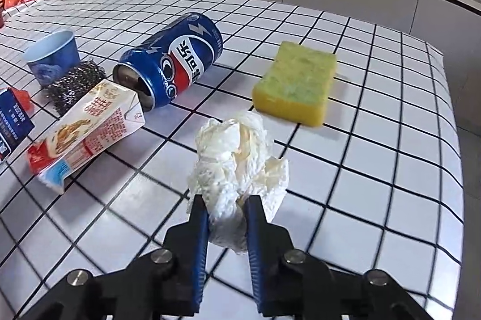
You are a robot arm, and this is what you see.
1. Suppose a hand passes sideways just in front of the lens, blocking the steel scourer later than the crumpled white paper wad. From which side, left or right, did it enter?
Right
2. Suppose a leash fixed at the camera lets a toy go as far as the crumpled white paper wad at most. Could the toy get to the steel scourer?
No
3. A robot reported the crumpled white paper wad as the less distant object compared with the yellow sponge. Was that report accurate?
Yes
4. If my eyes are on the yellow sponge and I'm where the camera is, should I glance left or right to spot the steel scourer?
Left
